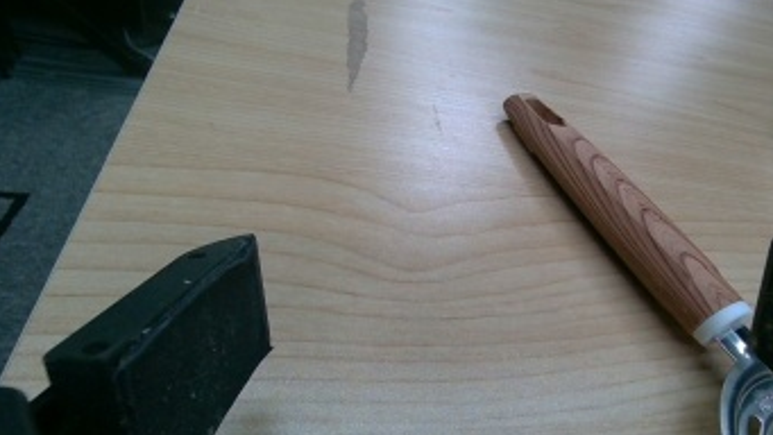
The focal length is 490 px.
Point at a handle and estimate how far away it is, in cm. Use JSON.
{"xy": [678, 275], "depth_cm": 14.7}
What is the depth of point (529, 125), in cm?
19.5
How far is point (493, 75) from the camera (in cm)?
23.4
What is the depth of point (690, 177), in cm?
21.8
